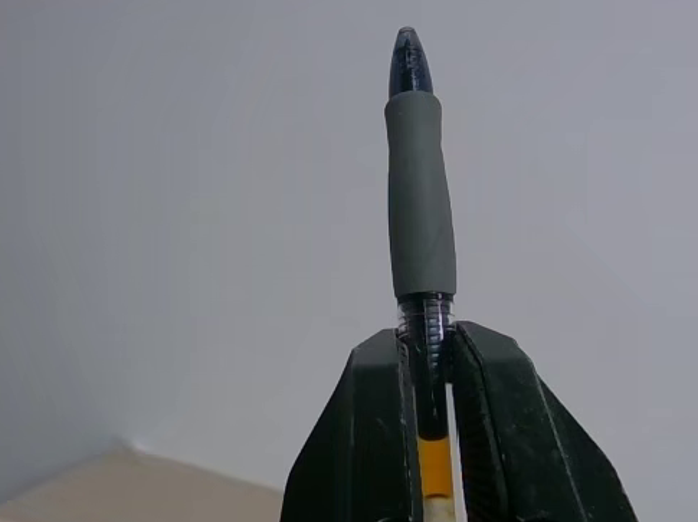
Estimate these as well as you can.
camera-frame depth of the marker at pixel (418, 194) Roughly 11.1 cm from the viewpoint.
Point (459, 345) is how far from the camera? That's 9.1 cm.
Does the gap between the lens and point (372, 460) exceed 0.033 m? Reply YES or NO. YES.
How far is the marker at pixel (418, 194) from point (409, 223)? About 0.6 cm.
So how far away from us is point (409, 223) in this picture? Estimated at 11.0 cm.
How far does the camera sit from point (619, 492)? The camera is 5.9 cm from point (619, 492).
